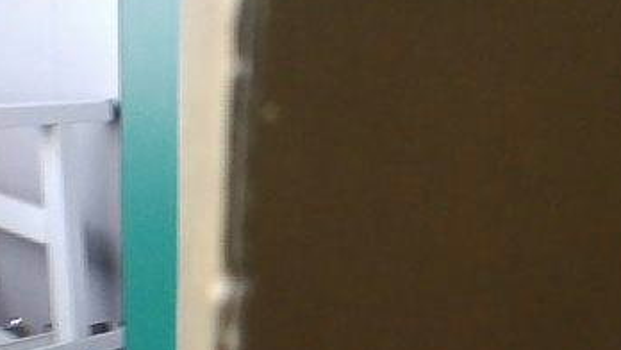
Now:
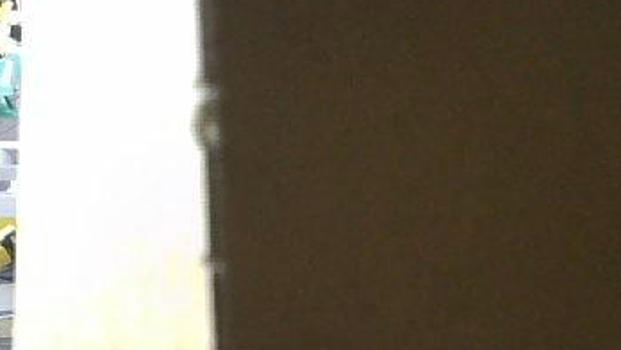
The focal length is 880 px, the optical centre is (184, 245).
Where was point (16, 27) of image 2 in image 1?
out of view
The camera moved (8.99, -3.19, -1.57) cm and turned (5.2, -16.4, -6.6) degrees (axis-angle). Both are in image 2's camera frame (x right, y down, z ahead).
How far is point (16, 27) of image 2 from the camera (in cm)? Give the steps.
Same point in image 1: out of view, so can't triangulate
Depth ≈ 300.6 cm
